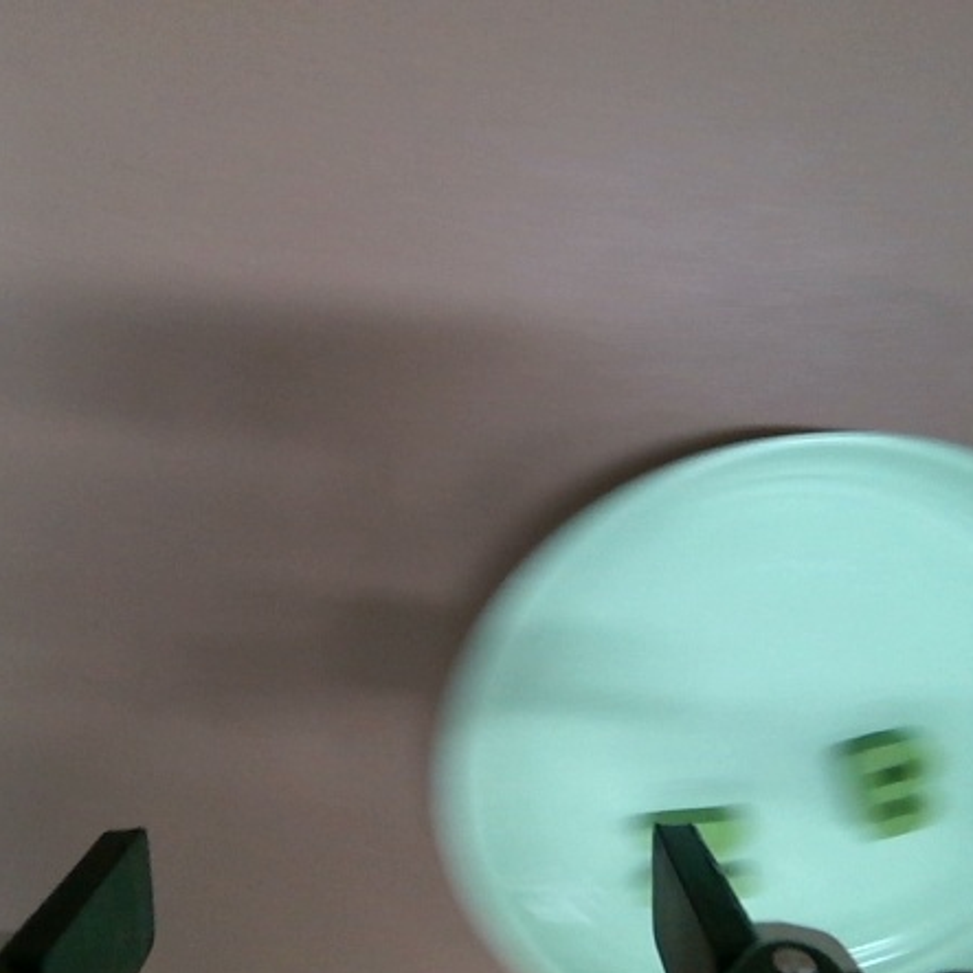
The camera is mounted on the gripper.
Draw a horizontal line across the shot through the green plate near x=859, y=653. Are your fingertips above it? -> No.
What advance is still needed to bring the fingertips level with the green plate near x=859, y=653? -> 8.2 centimetres forward.
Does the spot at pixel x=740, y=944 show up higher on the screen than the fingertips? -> No.
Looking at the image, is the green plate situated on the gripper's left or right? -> Going by the photo, right.
